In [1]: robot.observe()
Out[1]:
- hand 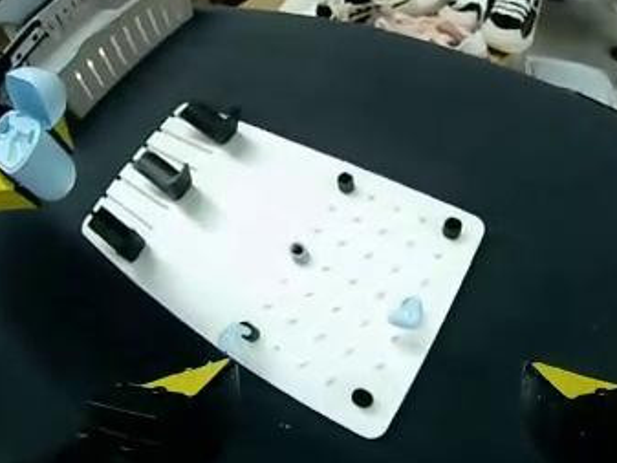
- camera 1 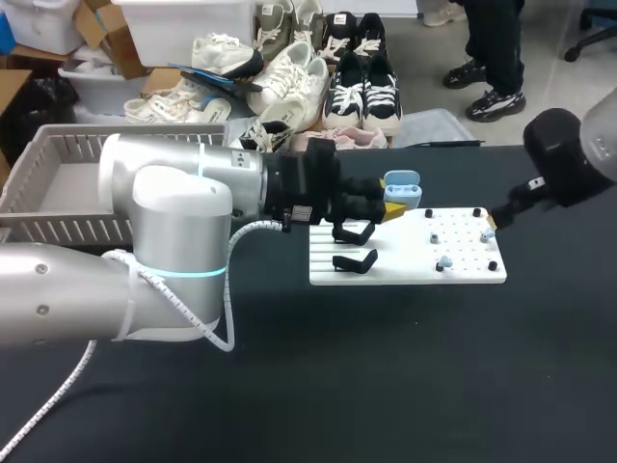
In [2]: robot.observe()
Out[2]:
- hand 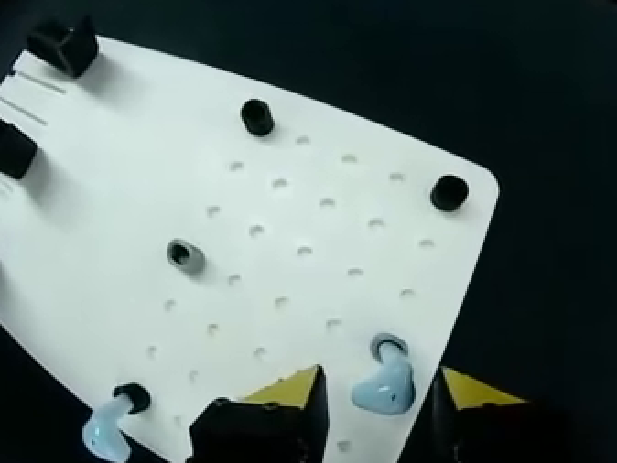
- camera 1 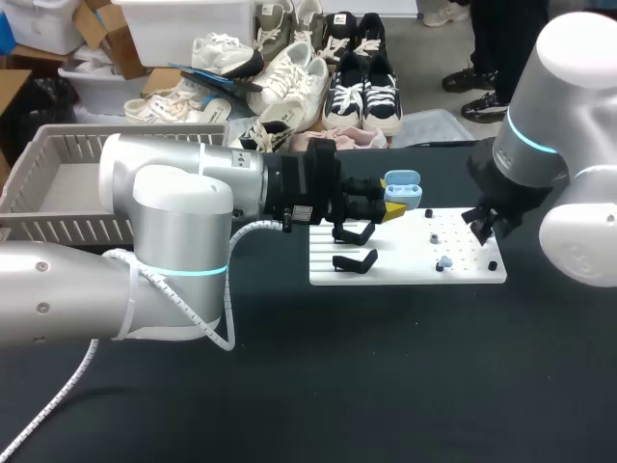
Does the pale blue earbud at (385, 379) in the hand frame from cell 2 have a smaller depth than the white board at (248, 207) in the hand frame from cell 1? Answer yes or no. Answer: yes
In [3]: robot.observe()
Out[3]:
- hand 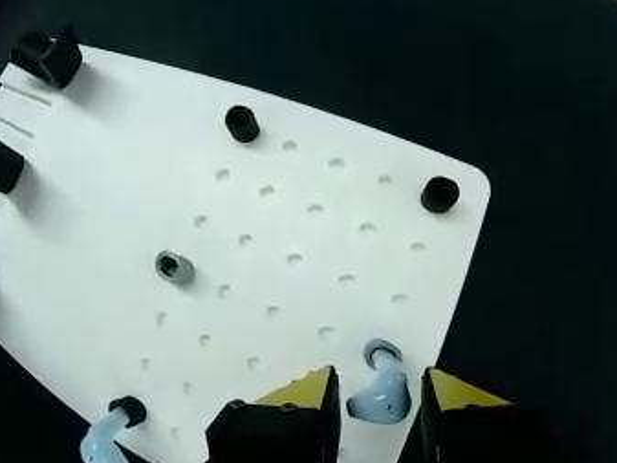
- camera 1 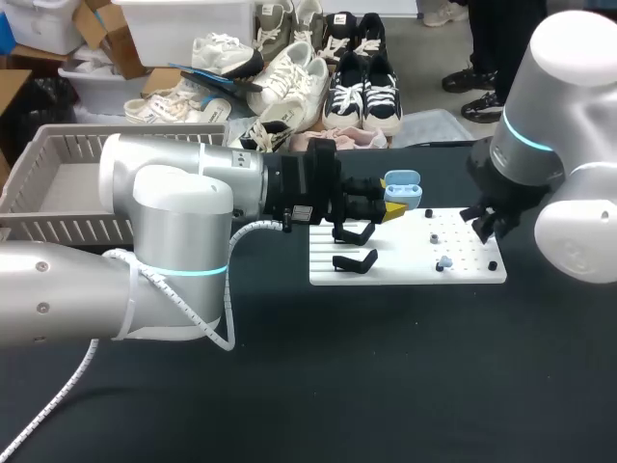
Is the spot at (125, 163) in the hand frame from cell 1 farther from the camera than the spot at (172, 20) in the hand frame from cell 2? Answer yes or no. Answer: yes
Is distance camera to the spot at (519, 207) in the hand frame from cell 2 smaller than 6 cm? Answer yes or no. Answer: no
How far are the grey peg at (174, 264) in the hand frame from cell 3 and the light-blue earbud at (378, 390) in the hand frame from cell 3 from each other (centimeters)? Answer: 8.3 cm
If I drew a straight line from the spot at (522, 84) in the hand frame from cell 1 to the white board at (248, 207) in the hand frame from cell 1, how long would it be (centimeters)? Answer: 27.1 cm
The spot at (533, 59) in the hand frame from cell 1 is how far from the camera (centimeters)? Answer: 128.9 cm
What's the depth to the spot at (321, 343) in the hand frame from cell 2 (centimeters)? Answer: 13.3 cm
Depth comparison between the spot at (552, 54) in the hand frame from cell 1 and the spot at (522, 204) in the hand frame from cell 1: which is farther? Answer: the spot at (552, 54) in the hand frame from cell 1
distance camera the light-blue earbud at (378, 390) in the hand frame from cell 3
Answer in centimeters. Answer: 9.5 cm
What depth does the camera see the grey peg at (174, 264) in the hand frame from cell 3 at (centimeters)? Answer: 13.5 cm
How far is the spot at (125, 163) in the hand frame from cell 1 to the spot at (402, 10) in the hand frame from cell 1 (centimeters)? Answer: 66.5 cm
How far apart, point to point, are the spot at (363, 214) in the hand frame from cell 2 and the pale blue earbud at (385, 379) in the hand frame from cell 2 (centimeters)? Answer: 6.4 cm
